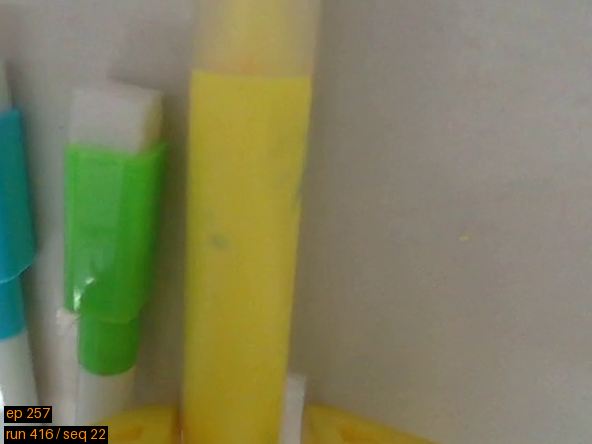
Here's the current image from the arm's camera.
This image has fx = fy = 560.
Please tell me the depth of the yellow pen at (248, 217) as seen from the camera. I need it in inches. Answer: 2.6
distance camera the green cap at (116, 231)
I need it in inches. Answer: 2.8
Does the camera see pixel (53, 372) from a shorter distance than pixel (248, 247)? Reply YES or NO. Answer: NO
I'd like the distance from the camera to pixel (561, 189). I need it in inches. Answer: 3.1
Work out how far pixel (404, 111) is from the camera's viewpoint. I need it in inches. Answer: 3.0
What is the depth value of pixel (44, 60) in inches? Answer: 2.9
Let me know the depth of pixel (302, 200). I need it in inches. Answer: 3.1
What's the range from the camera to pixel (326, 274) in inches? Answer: 3.3
